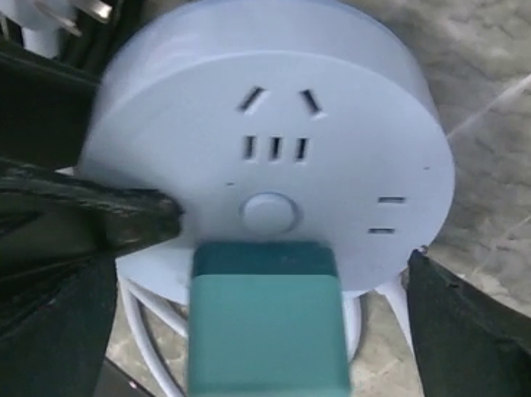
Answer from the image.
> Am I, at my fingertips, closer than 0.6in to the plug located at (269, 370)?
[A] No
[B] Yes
A
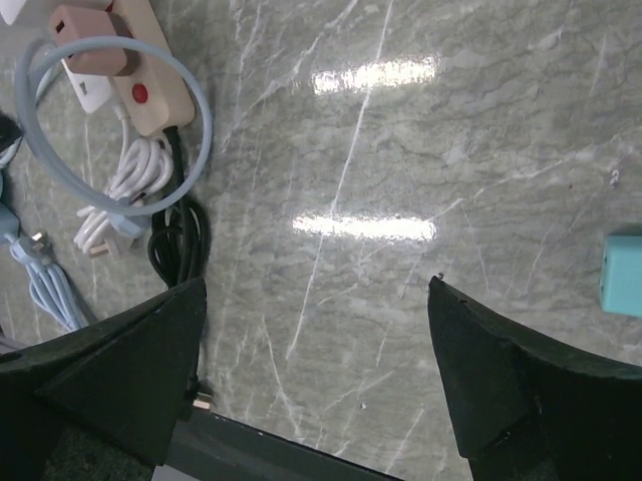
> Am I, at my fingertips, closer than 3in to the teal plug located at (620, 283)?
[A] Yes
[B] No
B
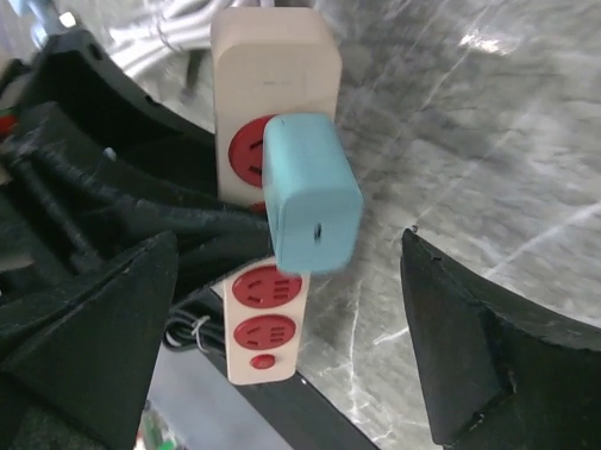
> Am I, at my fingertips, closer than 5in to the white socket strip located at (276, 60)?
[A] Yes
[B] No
A
